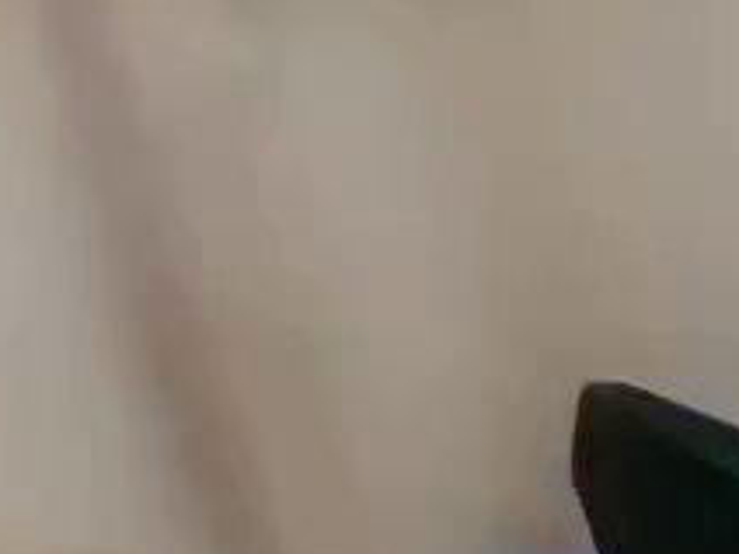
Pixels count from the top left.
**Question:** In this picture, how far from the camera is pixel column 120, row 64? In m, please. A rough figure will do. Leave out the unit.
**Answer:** 0.40

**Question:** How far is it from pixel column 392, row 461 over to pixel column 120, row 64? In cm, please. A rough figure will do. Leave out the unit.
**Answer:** 21

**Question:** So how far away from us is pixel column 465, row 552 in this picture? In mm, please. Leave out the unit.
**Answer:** 259

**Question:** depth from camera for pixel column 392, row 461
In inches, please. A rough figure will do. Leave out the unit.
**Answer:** 10

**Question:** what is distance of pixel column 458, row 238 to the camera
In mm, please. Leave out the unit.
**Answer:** 259

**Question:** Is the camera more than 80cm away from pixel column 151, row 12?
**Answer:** nope

